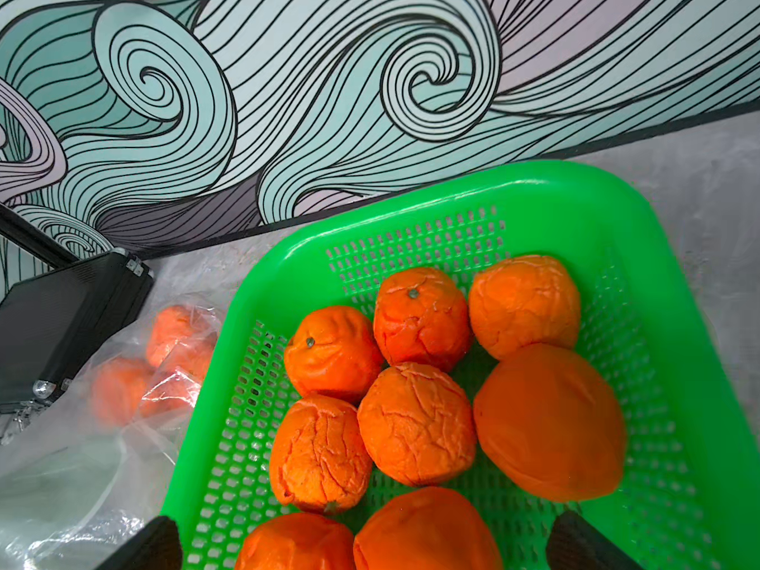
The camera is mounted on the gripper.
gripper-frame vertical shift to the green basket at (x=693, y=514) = down: 37 millimetres
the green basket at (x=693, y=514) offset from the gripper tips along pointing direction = 35 millimetres
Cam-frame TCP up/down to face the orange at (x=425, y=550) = down
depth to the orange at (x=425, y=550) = 174 millimetres
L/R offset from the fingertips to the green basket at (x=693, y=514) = right: 126 millimetres
